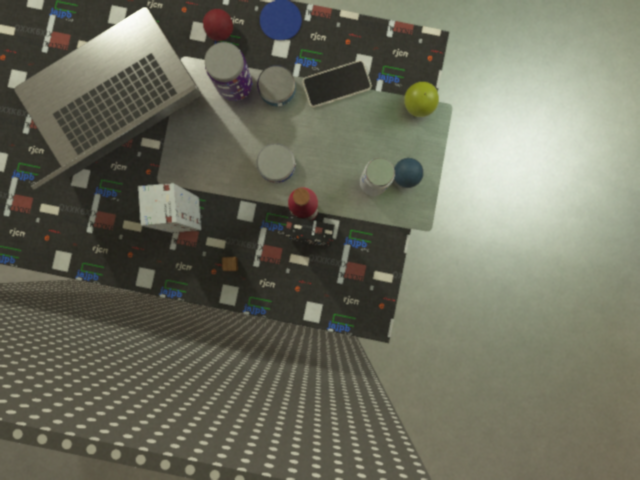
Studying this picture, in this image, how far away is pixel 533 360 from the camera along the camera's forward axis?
2.048 meters

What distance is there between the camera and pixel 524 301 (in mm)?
2059

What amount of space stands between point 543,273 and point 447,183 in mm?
510

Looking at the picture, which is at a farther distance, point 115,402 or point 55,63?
point 55,63

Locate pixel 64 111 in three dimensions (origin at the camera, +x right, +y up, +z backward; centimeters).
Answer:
(-57.7, 29.0, -120.0)

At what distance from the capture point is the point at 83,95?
47.31 inches

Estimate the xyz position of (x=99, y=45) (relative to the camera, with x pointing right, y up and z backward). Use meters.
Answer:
(-0.501, 0.442, -1.208)

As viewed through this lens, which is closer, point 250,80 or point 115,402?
point 115,402

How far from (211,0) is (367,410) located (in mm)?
962

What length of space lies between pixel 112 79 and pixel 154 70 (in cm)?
9.7

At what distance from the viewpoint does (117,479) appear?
202.8 cm

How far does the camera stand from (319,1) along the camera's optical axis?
6.955ft

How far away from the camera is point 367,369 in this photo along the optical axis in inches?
54.82

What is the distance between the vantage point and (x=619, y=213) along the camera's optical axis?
207.6cm

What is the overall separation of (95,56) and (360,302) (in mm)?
819

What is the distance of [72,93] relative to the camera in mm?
1203

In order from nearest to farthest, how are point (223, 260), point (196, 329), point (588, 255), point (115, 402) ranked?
point (115, 402), point (223, 260), point (196, 329), point (588, 255)
